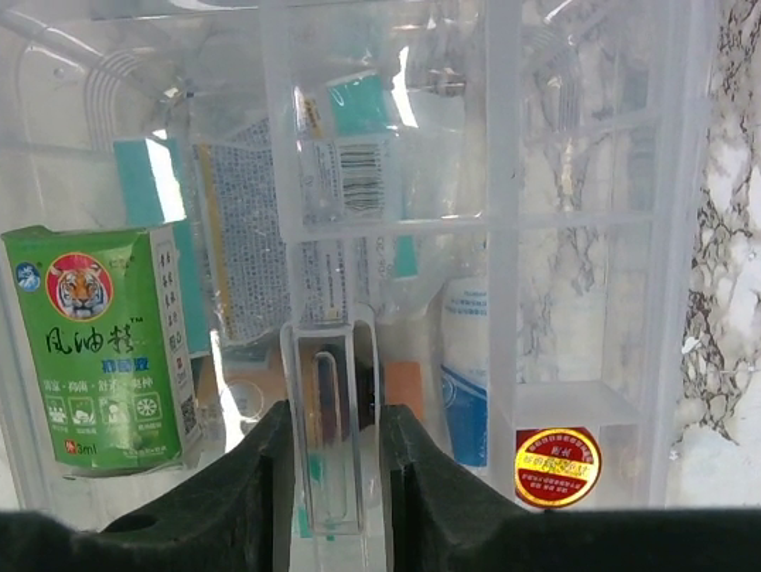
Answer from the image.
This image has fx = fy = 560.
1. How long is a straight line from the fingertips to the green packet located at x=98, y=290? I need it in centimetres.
approximately 6.6 centimetres
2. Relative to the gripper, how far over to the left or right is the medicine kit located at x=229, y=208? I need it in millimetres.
left: 40 millimetres
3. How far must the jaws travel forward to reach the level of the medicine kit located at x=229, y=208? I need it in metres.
approximately 0.081 metres
